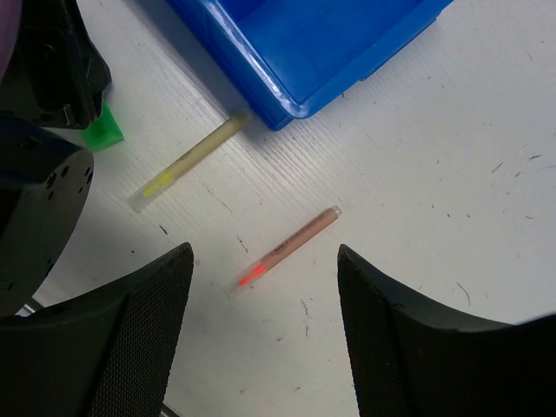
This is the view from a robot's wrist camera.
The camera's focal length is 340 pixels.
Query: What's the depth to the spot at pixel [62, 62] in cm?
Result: approximately 16.4 centimeters
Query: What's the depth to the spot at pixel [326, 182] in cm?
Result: approximately 29.6 centimeters
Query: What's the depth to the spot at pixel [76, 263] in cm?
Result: approximately 26.5 centimeters
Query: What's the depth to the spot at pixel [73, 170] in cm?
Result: approximately 9.4 centimeters
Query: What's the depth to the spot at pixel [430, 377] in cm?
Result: approximately 6.2 centimeters
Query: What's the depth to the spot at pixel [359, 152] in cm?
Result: approximately 30.0 centimeters
